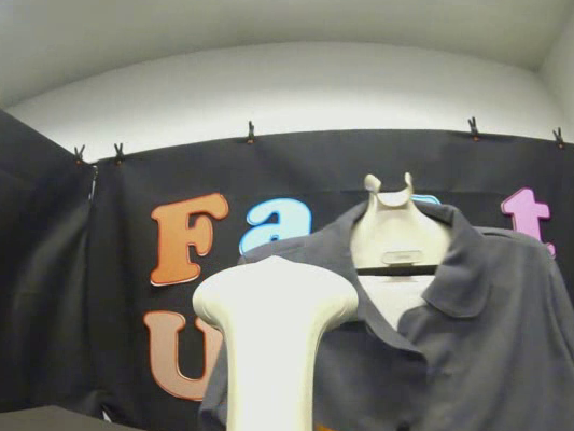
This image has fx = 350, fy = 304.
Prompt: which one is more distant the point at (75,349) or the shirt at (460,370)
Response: The point at (75,349), it's more distant.

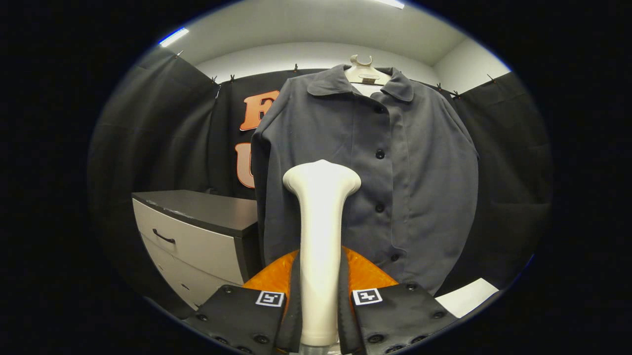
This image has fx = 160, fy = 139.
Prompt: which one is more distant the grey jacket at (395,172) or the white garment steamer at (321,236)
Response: The grey jacket, it's more distant.

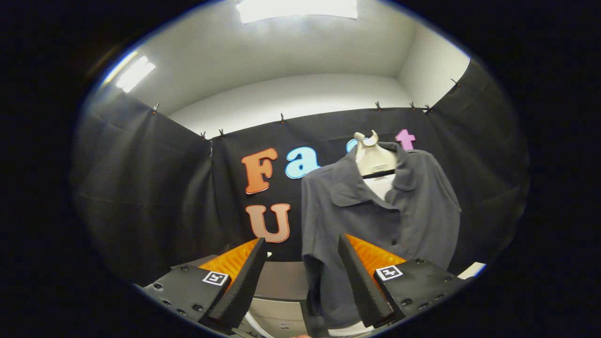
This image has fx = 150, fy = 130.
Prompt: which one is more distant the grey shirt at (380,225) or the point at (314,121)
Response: The point at (314,121), it's more distant.

